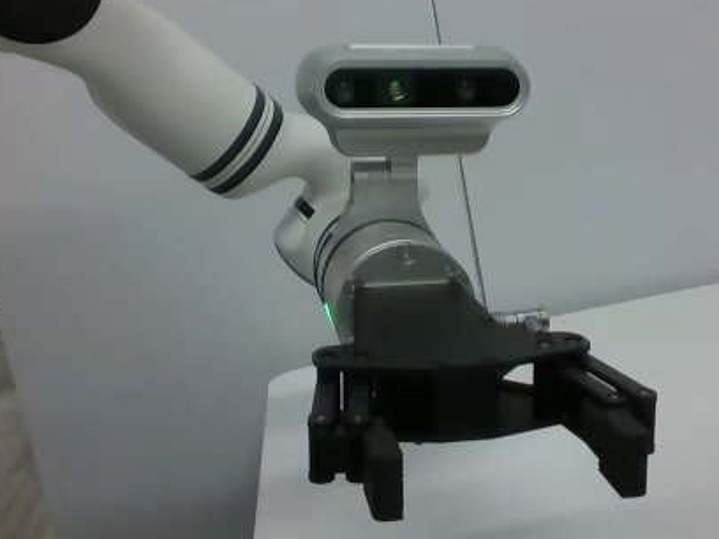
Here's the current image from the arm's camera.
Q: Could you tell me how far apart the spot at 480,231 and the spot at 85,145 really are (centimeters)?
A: Close to 32.6 centimeters.
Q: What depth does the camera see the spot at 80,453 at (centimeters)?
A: Maybe 90.1 centimeters.
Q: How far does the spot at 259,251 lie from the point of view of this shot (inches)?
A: 34.7 inches or so.
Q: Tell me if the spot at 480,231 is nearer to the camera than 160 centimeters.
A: yes
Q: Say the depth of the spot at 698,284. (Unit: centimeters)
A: It's 91.1 centimeters away.
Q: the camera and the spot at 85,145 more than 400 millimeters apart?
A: yes
